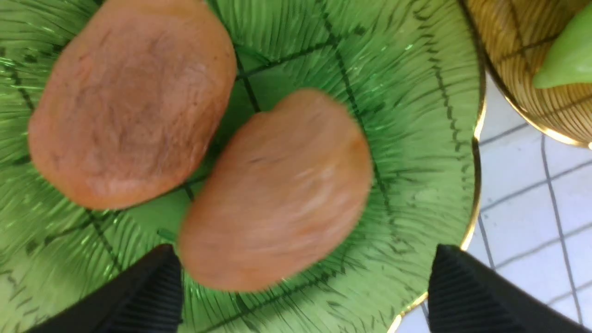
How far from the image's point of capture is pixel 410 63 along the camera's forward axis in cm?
19.9

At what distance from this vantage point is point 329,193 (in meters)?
0.155

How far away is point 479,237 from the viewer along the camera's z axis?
247 mm

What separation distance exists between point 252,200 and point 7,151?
0.388 feet

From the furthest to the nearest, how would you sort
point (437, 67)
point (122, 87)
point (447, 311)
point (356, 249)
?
point (356, 249), point (437, 67), point (122, 87), point (447, 311)

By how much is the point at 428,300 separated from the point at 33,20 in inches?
7.29

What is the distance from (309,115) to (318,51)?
56 millimetres

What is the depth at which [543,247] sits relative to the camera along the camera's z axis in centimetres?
25.7

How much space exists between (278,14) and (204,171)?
0.083 m

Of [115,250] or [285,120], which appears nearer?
[285,120]

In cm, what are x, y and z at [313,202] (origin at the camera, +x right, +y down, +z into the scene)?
(0.6, 1.2, 15.4)

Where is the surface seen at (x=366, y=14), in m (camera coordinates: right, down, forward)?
(0.032, -0.073, 0.195)

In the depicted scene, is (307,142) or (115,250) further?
(115,250)

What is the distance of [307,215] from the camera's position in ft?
0.509

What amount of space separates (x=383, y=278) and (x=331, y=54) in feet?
0.384

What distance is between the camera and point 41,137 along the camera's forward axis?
5.98 inches

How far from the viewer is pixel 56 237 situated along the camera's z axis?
0.201 metres

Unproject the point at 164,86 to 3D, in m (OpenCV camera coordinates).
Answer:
(-0.044, -0.029, 0.140)

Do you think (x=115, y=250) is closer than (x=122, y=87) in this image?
No

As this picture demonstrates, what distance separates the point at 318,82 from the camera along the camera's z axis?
0.205 m

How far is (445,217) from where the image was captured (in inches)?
8.14

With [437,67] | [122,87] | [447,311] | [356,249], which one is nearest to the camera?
[447,311]

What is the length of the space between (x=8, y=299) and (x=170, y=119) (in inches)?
5.16
